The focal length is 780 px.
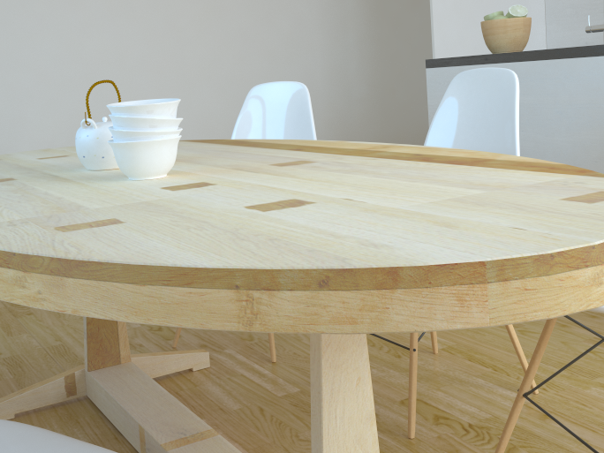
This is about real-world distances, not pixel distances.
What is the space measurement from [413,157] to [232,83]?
13.0 feet

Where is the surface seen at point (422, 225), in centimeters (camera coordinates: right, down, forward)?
(14, 0, 94)

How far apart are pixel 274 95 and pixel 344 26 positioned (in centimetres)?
315

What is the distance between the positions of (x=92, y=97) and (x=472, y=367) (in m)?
3.35

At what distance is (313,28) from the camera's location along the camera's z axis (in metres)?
5.76

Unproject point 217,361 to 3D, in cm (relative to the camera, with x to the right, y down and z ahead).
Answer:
(-28, 44, 262)

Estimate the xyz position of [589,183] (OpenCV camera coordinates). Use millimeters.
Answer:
(422, -65, 1178)

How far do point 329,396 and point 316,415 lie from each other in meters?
0.04

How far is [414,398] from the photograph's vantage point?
2039 millimetres

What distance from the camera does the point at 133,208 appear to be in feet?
3.95

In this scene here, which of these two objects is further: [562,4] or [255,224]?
[562,4]

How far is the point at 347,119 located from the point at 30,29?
97.6 inches

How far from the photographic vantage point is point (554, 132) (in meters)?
2.98

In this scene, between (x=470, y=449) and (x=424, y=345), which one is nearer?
(x=470, y=449)

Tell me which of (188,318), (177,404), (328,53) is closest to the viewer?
(188,318)

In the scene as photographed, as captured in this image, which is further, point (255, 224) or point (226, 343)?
point (226, 343)

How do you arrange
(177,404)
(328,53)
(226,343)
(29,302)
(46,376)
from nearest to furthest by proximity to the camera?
(29,302), (177,404), (46,376), (226,343), (328,53)

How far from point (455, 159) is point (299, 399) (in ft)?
3.28

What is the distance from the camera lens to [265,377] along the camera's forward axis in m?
2.47

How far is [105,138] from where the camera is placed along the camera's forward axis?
1764mm

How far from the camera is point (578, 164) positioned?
2916 mm

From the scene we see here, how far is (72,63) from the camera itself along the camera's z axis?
191 inches

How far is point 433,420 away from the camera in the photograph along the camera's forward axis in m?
2.12
